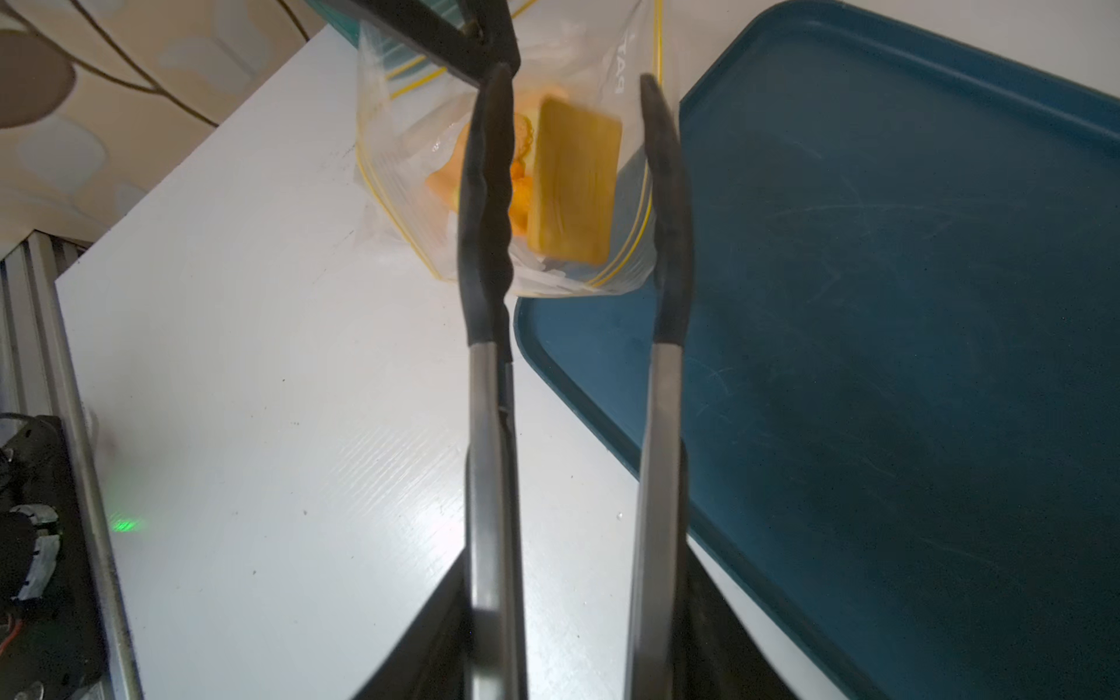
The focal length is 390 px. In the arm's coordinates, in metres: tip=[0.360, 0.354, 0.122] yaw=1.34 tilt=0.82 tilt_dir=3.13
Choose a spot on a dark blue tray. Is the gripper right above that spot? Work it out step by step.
Dark blue tray: at (909, 303)
Where the gripper would land: (571, 566)
Offset right in the picture: about 0.140 m
Offset up in the picture: about 0.095 m
Picture right, in the arm's axes = (cos(yaw), sin(yaw)) = (cos(1.34), sin(1.34)) = (0.229, 0.973)
Picture up, in the arm's axes = (-sin(yaw), cos(yaw)) = (-0.973, 0.229)
Move = offset right * picture right + offset up * picture up = 0.140 * (0.229, 0.973) + 0.095 * (-0.973, 0.229) = (-0.060, 0.158) m
Target = tip + move = (0.360, 0.354) + (-0.060, 0.158) = (0.300, 0.512) m
Length of the move = sqrt((-0.060)^2 + 0.158^2) = 0.169 m
Lined up (within 0.02 m)? 0.169 >= 0.02, so no
